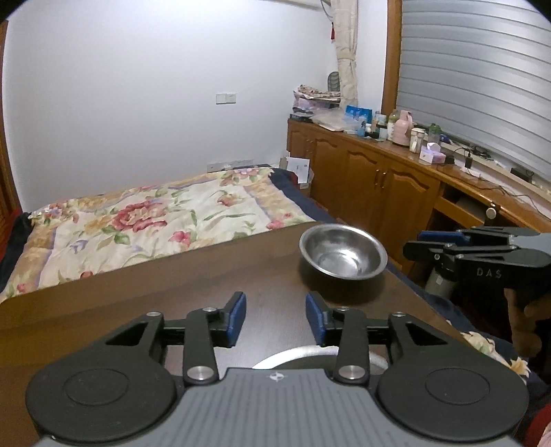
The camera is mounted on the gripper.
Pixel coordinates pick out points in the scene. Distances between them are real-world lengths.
* **spatial distance the point at <207, 368> to the point at <446, 100>:** 1.93 m.
* **the point at <169, 308> camera depth:** 0.31 m.
* **distance from camera to the point at <207, 368>:** 0.06 m.
* **camera range to the point at <446, 100>:** 1.27 m.
